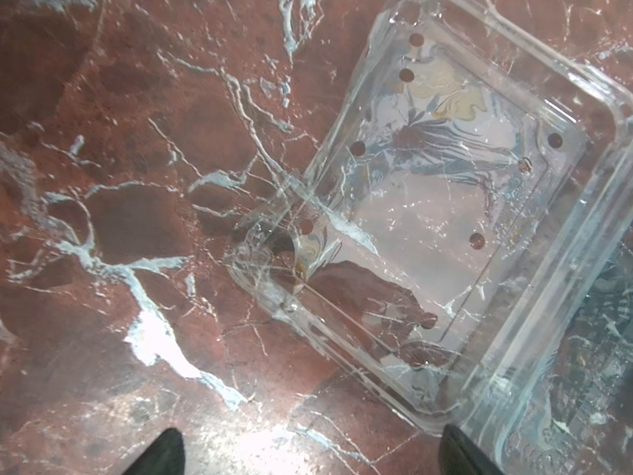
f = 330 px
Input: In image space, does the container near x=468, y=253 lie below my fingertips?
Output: No.
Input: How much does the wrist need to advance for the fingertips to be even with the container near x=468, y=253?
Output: 4.3 in.
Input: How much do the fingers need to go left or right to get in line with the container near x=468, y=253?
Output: Right: 3.7 in.
